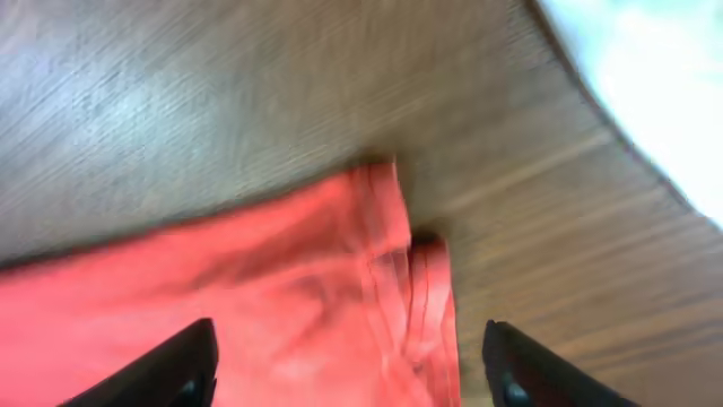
gripper tip distance to the red cloth at (324, 299): 0.077m
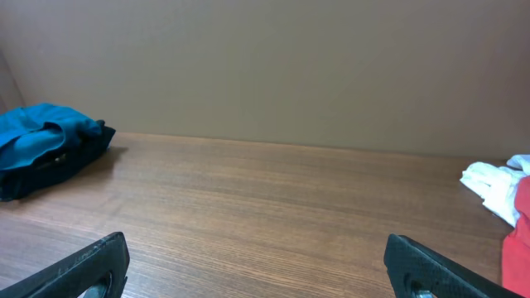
gripper tip distance to the red cloth at (516, 245): 0.392m
